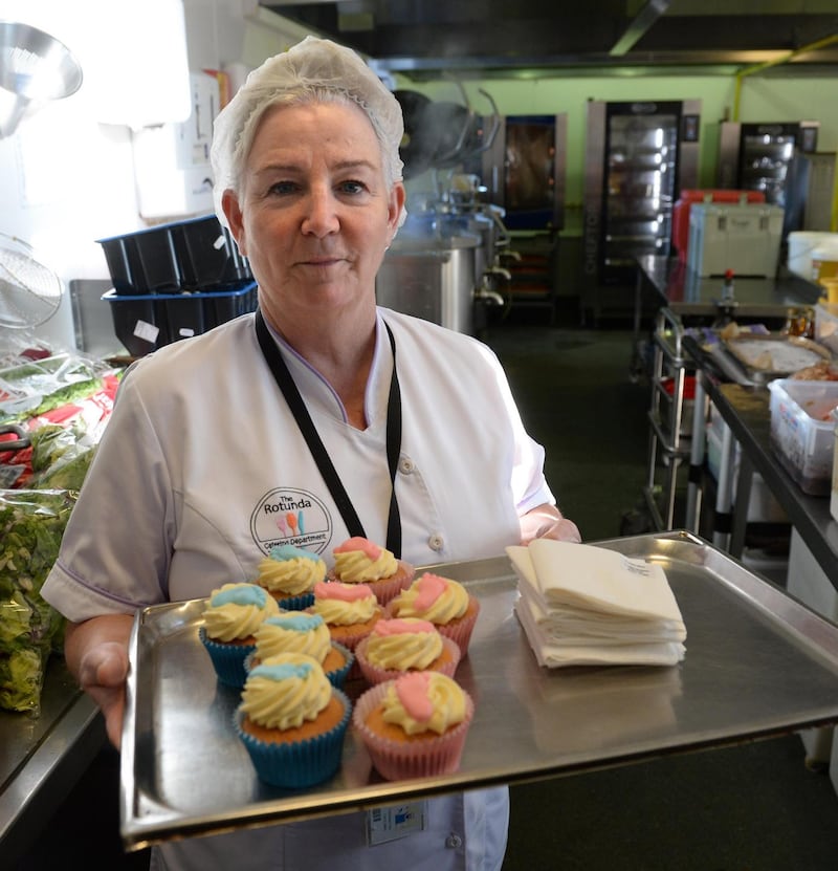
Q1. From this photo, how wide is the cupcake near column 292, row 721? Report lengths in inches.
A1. Looks like 3.1 inches.

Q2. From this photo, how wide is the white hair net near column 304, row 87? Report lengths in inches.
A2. Looks like 6.4 inches.

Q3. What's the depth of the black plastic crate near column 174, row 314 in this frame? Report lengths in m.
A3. Looks like 1.744 meters.

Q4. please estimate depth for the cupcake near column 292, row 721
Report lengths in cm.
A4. It's about 89.3 centimeters away.

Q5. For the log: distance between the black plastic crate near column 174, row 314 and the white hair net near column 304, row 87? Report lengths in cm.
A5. They're about 73.2 centimeters apart.

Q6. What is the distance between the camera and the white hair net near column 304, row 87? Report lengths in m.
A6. It's roughly 1.058 meters from the lens.

